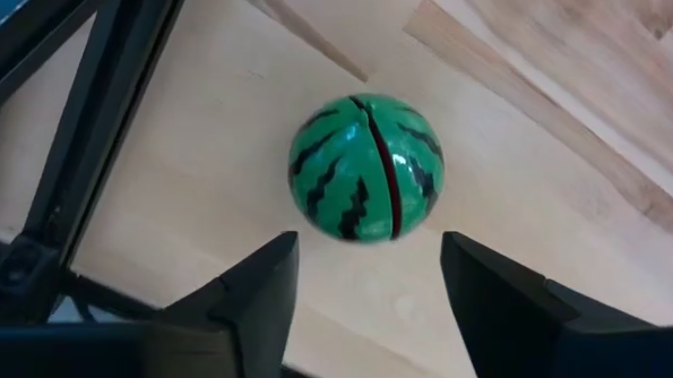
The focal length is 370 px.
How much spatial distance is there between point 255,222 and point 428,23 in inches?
5.10

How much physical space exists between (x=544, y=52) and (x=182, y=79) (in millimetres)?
163

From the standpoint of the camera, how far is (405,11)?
5.97 inches

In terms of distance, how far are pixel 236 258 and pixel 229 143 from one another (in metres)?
0.070

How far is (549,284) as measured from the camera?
0.071 m

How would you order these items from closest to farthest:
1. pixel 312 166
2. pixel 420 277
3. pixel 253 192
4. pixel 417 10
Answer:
1. pixel 312 166
2. pixel 417 10
3. pixel 253 192
4. pixel 420 277

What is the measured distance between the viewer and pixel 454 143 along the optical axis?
0.179 metres

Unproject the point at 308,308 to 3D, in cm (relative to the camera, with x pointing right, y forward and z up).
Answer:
(-1.8, 23.0, -7.5)

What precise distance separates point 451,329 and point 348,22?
197mm

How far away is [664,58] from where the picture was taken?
0.161 meters

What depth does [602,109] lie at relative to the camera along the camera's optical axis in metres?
0.171

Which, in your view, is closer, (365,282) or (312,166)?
(312,166)

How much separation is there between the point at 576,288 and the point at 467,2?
18.3 cm

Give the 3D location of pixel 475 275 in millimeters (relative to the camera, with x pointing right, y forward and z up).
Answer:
(32, 83, -20)

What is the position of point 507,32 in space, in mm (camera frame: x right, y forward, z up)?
(74, 156, 68)

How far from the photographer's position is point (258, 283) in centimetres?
7.0

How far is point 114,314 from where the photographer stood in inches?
8.48

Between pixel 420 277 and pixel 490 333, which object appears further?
pixel 420 277

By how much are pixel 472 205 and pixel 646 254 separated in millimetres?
117

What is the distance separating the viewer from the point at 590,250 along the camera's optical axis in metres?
0.210

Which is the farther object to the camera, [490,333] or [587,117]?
[587,117]

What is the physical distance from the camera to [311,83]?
0.165 m

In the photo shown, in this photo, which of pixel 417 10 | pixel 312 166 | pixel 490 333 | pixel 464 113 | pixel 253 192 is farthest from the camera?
pixel 253 192
